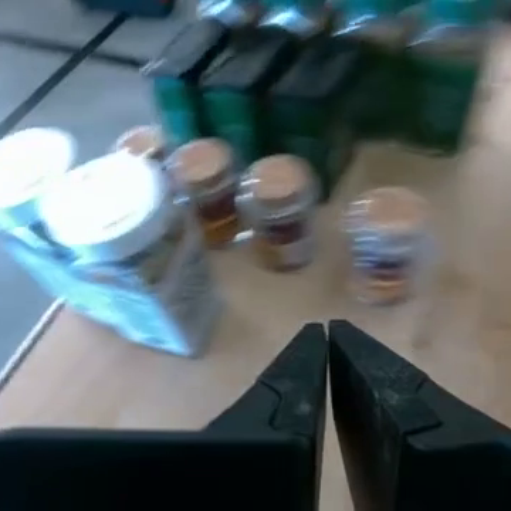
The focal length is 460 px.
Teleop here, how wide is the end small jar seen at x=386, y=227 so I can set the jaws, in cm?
Maybe 3.9 centimetres.
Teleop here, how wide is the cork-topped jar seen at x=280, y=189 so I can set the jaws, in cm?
Maybe 3.7 centimetres.
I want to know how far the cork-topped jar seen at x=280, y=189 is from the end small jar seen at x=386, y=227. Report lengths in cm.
approx 5.6 centimetres
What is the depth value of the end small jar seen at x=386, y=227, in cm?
Approximately 20.9 centimetres.
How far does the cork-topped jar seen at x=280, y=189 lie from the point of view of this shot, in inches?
Roughly 9.0 inches.
